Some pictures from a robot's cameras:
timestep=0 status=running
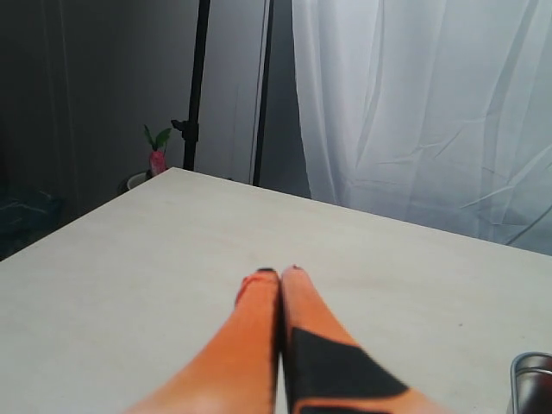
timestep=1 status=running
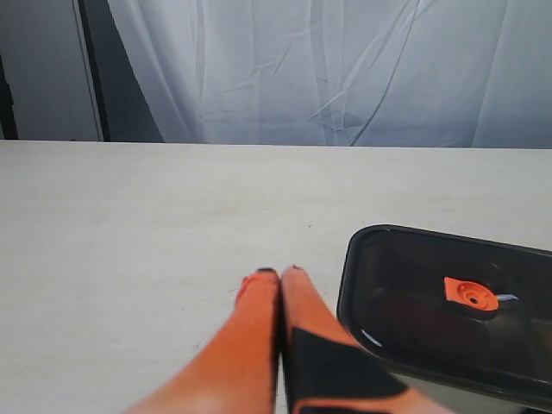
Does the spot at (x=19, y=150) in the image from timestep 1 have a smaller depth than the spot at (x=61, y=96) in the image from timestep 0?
yes

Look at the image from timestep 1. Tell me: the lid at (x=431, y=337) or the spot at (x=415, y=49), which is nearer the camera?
the lid at (x=431, y=337)

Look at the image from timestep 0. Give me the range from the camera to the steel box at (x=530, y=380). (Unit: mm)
about 332 millimeters

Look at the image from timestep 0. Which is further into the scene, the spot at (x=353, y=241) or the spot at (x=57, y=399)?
the spot at (x=353, y=241)

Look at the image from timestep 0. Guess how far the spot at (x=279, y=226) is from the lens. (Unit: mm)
about 618 millimeters

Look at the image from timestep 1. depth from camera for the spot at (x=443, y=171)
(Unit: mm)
about 628 millimeters

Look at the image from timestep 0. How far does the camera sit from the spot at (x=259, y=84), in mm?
about 1076 millimeters

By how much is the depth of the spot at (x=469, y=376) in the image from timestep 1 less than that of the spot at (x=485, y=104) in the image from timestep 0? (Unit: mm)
431 millimeters

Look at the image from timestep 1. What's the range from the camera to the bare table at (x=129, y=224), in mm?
about 483 millimeters

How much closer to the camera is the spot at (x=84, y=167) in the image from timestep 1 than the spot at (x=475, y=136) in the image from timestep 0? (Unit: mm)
101 millimeters

